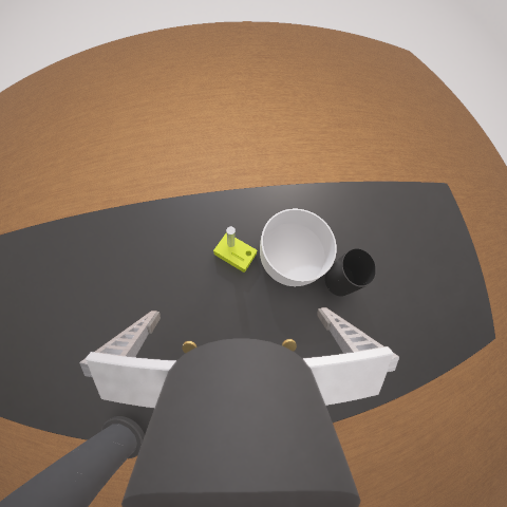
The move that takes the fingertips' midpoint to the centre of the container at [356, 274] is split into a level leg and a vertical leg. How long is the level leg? 237 mm
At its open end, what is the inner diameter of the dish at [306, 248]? 139 mm
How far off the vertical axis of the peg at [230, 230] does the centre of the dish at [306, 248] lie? 127 mm
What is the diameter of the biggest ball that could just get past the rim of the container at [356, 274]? 68 mm
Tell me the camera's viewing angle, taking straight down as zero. 21 deg
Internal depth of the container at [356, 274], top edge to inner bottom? 87 mm
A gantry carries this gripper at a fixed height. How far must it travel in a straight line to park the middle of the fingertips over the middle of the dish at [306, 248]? 197 mm
